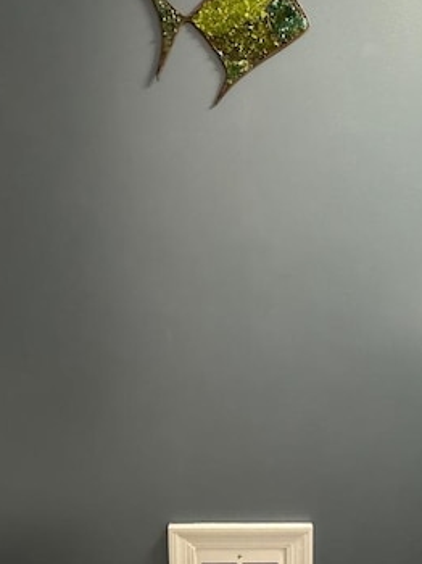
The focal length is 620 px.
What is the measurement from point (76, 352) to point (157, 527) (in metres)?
0.47

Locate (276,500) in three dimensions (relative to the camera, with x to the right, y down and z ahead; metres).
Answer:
(0.16, 0.52, 1.50)

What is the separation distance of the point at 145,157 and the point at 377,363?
2.35ft

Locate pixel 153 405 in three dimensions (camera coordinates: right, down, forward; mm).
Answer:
(-133, 287, 1470)

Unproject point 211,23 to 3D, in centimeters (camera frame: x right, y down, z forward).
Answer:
(0, -56, 131)

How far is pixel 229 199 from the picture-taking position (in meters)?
1.39

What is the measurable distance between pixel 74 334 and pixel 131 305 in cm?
15

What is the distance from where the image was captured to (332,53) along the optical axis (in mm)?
1330

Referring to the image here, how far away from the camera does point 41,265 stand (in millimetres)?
1427

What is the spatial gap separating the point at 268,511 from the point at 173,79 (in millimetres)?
1034

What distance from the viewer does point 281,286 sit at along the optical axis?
1421mm

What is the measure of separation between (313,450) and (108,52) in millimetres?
1028

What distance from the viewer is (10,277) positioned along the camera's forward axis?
1433 millimetres

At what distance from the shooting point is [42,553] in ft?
5.04

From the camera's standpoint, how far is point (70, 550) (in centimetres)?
153

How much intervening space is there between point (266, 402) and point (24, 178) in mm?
759

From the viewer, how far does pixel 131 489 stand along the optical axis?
1.50 m

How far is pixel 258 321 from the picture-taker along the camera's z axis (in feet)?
4.71
